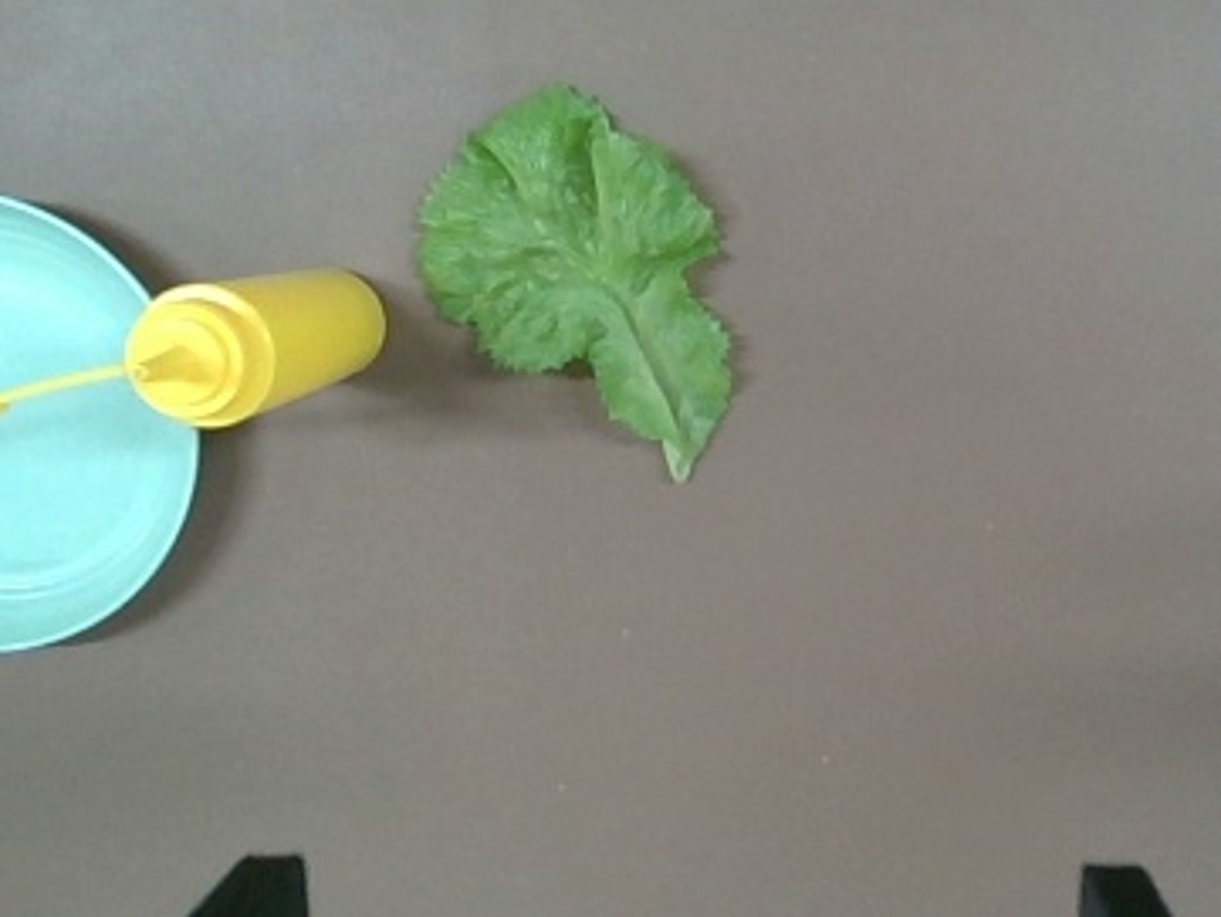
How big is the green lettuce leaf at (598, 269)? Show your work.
Actual size ≈ 14.5 cm
Edges: (450, 162), (730, 364)
Apparent size = √((730 - 450)² + (364 - 162)²) = 345 px
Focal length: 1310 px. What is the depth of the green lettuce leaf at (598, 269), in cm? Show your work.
Depth = focal length × actual size / apparent size = 1310 × 14.5 / 345 = 55.1 cm
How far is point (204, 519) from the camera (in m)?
0.578
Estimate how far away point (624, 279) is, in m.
0.550
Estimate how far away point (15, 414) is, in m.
0.566
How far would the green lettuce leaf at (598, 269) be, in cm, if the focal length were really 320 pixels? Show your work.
Depth = focal length × actual size / apparent size = 320 × 14.5 / 345 = 13.4 cm
